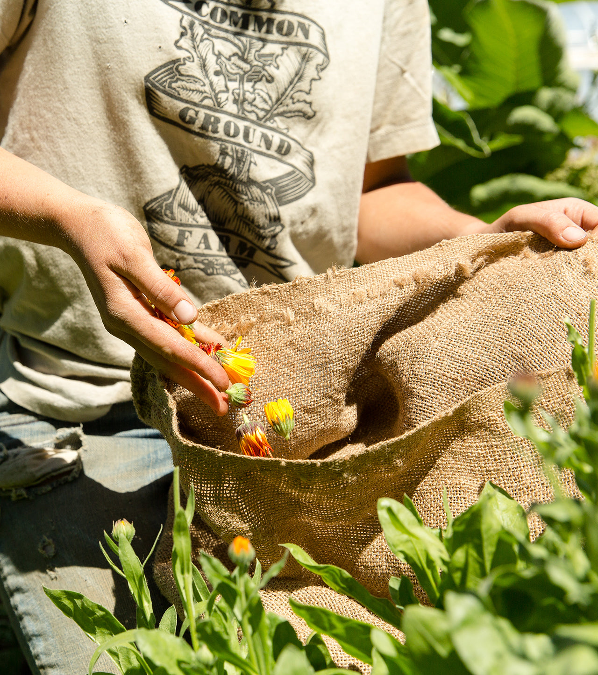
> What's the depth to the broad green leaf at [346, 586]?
21.5 inches
